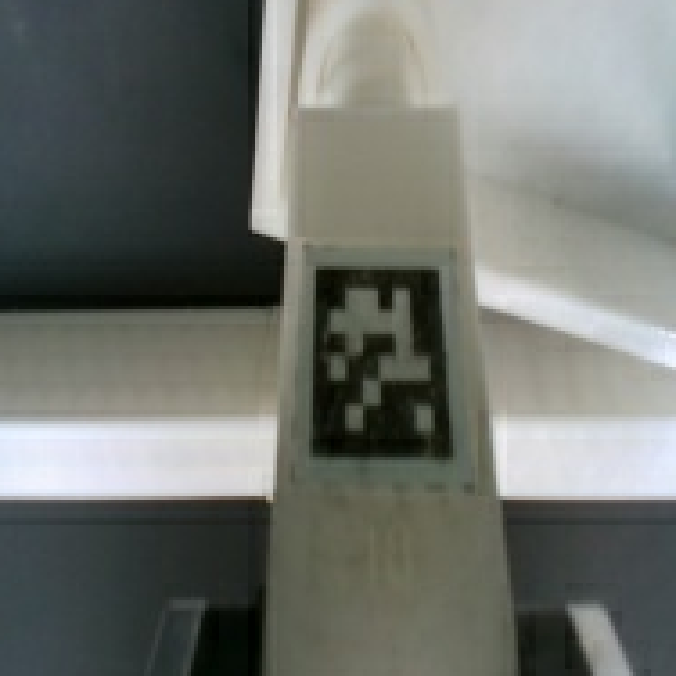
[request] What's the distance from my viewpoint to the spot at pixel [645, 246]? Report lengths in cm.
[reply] 17 cm
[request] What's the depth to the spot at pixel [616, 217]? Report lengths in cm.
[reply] 17 cm
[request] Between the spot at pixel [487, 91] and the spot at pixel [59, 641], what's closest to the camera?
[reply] the spot at pixel [487, 91]
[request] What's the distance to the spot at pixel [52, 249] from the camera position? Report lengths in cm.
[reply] 19 cm
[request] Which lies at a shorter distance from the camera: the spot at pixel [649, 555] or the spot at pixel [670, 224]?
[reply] the spot at pixel [670, 224]
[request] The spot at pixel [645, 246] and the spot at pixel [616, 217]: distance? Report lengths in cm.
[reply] 1 cm
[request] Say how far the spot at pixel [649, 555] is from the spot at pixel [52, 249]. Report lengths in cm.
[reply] 24 cm
